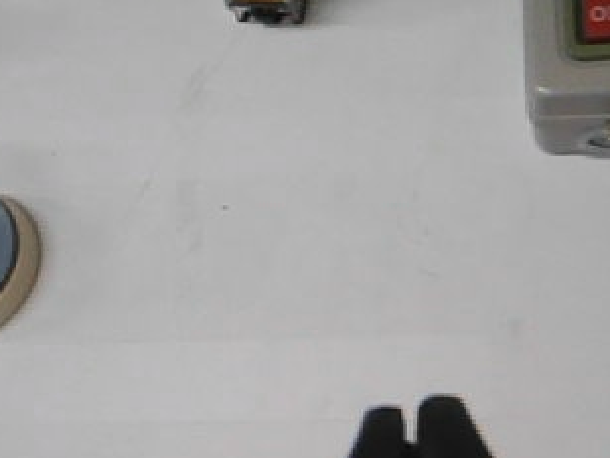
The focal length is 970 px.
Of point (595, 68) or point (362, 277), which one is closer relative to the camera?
point (595, 68)

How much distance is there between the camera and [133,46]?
42.7cm

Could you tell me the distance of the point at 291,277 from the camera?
373mm

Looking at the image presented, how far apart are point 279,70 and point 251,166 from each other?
1.74 inches

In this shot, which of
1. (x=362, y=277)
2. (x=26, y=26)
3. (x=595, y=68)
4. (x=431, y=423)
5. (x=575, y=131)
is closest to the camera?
(x=431, y=423)

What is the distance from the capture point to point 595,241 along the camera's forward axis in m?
0.349

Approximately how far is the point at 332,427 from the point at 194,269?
8.3cm

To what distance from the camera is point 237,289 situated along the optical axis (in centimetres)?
37.6

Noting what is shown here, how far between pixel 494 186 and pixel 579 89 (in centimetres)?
6.0

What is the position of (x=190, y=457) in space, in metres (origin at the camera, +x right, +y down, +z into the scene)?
(-0.040, 0.081, 0.356)

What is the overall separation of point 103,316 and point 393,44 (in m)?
0.158

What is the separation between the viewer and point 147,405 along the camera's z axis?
367 mm

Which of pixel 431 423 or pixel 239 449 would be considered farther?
pixel 239 449

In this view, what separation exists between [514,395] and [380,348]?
0.169 ft

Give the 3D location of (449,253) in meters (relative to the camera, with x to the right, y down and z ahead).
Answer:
(0.054, 0.009, 0.361)

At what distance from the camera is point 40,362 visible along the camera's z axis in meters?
0.384

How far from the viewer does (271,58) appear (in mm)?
409

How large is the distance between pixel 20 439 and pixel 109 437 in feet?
0.111

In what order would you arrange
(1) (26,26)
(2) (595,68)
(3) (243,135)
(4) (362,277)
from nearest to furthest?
(2) (595,68), (4) (362,277), (3) (243,135), (1) (26,26)

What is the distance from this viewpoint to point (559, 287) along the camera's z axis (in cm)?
34.6

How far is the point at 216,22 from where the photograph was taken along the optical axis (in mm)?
422

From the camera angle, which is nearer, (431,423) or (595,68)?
(431,423)

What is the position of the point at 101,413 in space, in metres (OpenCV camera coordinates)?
(-0.074, 0.068, 0.371)
